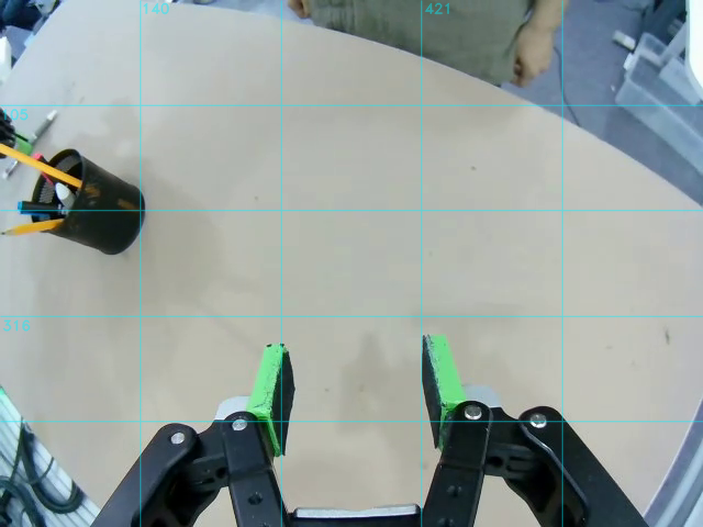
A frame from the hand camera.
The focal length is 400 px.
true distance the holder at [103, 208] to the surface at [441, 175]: 31 cm.
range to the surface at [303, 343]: 33 cm.
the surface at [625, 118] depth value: 126 cm.
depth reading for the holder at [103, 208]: 31 cm.
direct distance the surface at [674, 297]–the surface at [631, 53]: 169 cm.
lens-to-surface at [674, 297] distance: 28 cm.
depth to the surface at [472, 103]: 34 cm.
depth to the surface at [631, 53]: 127 cm.
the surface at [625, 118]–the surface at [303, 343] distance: 163 cm.
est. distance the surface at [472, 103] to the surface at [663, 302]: 26 cm.
